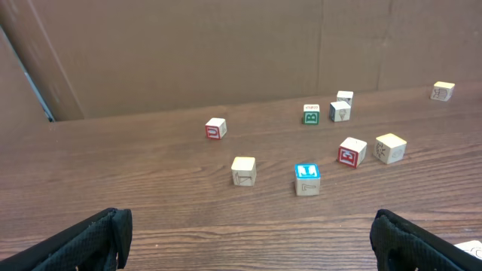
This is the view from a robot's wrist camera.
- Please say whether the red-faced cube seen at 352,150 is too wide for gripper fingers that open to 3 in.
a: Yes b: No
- b
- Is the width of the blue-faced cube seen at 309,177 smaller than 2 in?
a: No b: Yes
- b
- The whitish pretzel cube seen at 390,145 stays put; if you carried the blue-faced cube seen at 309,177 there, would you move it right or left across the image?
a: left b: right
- b
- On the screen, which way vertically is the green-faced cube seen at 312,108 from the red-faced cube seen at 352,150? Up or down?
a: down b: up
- b
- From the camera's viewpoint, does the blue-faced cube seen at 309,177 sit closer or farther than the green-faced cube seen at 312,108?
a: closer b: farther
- a
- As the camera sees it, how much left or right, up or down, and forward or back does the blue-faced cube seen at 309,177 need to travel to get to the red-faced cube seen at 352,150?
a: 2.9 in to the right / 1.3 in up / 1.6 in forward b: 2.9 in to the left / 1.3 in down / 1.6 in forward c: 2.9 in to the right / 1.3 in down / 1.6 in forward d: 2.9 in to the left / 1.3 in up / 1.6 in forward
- a
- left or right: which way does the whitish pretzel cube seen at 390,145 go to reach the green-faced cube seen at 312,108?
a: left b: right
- a
